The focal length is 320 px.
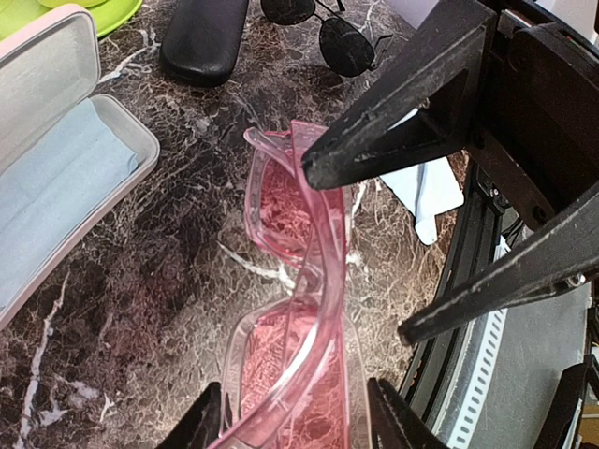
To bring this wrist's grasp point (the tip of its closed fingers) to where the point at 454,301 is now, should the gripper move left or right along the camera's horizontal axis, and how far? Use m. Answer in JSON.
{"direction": "right", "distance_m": 0.033}

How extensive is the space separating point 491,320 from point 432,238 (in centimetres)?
12.5

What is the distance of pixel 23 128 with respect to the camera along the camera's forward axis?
0.14 metres

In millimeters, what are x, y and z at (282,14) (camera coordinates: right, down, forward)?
(-9, -212, 274)

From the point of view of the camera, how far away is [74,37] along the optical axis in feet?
0.42

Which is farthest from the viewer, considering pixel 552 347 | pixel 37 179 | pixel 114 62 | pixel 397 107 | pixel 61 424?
pixel 552 347

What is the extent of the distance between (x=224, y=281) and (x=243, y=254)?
2.2 centimetres

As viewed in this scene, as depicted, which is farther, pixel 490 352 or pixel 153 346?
pixel 490 352

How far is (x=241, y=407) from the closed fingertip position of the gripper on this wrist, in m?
0.11

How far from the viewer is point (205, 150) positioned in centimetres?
21.7

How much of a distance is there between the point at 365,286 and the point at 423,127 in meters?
0.15

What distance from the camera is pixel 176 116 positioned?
0.703ft

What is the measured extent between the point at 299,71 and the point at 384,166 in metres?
0.22

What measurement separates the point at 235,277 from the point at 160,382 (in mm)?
81

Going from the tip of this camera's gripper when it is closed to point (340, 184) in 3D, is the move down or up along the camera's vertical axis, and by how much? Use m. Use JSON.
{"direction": "up", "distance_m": 0.067}

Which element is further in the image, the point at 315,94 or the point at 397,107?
the point at 315,94

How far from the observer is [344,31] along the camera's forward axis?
26.1 cm

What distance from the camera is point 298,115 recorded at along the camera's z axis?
263mm

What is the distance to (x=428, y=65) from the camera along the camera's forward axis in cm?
7.6

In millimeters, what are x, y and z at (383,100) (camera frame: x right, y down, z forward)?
(25, -34, 81)

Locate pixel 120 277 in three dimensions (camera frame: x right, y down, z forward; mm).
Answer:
(-100, 30, 169)

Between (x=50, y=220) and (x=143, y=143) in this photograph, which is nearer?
(x=50, y=220)

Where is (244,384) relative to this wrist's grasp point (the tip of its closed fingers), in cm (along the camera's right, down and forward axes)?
(-3.1, 4.4, 8.9)

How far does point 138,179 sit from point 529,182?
0.655 ft

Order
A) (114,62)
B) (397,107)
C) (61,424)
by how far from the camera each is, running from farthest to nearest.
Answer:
(114,62)
(61,424)
(397,107)

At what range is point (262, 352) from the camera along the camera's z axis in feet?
0.63

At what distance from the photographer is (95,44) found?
14.4cm
